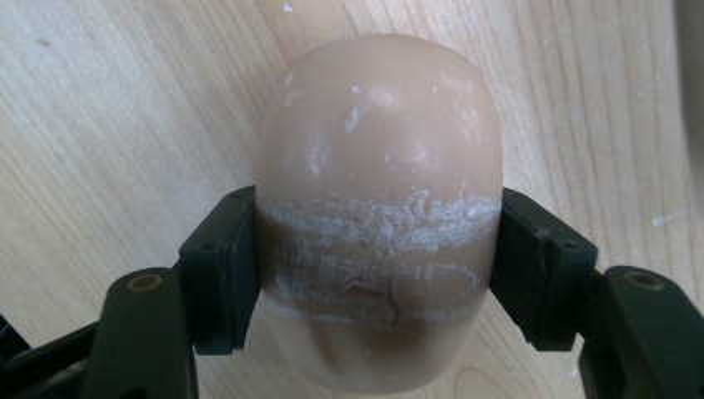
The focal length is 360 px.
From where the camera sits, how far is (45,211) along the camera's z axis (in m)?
0.105

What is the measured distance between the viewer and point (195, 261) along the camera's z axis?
6.0 centimetres

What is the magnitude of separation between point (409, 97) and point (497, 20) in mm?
51

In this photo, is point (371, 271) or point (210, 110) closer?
point (371, 271)

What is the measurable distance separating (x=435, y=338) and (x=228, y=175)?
0.070 meters

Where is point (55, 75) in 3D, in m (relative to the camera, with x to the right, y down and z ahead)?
(-0.078, -0.033, 0.095)

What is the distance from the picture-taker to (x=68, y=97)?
9.6cm

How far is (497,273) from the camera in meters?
0.081

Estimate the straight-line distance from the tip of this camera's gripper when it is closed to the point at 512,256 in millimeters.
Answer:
45

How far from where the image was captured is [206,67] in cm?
9.5

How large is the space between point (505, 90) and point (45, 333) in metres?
0.160

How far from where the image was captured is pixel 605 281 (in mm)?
63

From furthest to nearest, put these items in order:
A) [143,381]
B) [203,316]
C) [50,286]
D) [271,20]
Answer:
[50,286], [271,20], [203,316], [143,381]

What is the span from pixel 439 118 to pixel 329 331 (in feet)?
0.151

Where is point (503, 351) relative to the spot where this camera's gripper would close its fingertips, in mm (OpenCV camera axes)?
(44, 47, 13)

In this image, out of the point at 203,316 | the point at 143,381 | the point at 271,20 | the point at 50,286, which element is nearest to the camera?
the point at 143,381

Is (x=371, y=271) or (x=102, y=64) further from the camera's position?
(x=102, y=64)

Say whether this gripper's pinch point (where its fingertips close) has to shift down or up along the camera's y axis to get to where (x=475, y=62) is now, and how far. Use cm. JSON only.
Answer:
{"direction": "up", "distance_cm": 4.3}

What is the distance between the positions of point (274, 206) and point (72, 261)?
3.33 inches

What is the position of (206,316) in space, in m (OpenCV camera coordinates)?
(-0.025, 0.021, 0.063)

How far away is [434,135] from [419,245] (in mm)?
19

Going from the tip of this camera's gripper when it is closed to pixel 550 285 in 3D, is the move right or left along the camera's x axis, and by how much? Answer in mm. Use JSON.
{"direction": "right", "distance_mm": 27}

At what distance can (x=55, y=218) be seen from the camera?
10.6 centimetres

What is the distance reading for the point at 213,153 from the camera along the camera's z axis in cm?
10.1

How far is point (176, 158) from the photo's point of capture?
10.1 cm

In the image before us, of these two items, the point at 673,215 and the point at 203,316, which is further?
the point at 673,215

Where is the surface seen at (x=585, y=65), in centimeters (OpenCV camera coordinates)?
(6.3, -3.6, 9.7)
